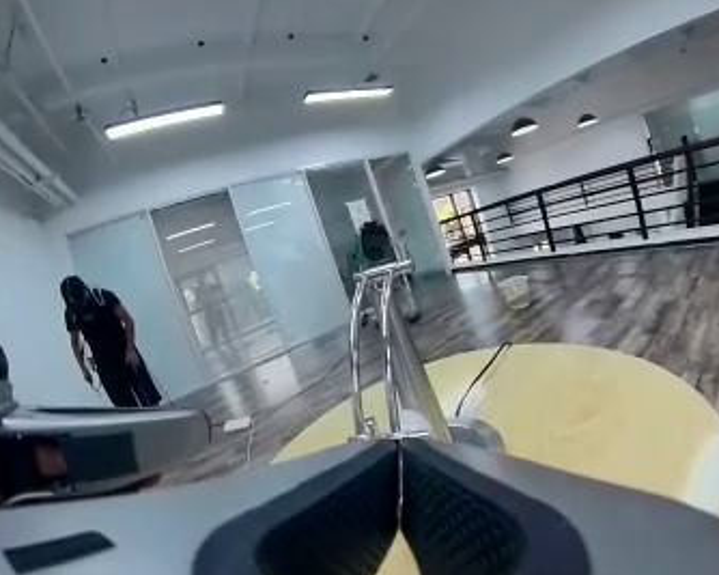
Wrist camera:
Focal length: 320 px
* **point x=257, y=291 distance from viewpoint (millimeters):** 4589
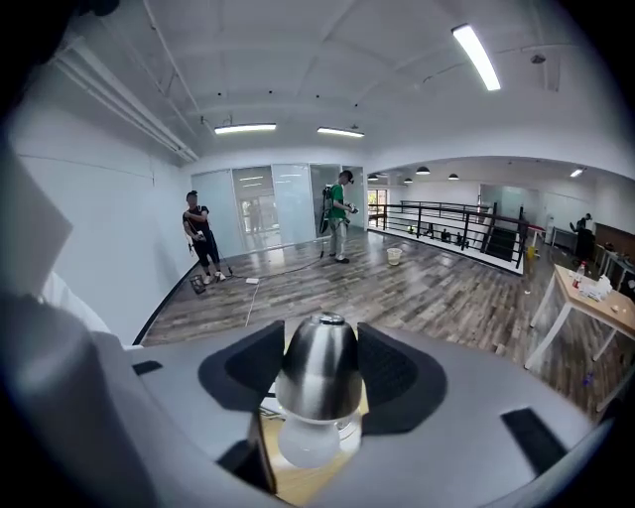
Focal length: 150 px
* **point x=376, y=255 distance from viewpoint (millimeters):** 3159
